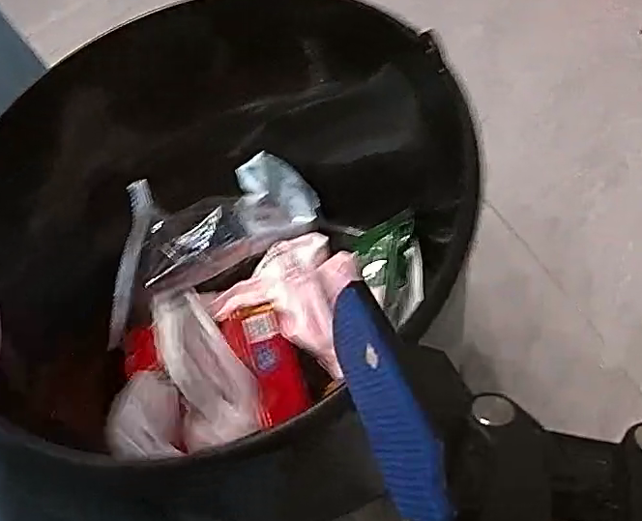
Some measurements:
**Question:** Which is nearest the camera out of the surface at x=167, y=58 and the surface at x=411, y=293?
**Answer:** The surface at x=167, y=58

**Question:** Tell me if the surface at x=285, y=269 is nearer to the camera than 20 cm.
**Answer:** No

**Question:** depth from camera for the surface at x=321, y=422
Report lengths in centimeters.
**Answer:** 15.2 cm

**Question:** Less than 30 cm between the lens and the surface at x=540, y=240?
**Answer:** No

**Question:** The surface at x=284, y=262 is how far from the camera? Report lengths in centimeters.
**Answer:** 30.3 cm

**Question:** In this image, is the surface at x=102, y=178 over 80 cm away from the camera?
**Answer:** No

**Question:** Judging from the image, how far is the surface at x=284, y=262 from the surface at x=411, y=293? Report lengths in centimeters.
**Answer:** 8.0 cm

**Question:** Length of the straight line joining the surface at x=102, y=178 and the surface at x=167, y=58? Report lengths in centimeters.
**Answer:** 7.5 cm

